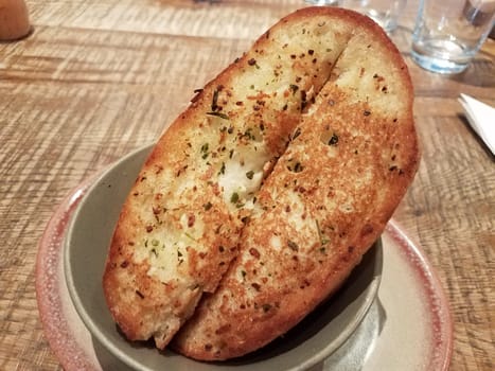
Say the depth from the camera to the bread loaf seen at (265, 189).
31.1cm
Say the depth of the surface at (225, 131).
32.4cm
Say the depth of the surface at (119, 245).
30.7cm
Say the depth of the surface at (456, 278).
39.5cm
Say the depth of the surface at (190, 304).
29.3cm
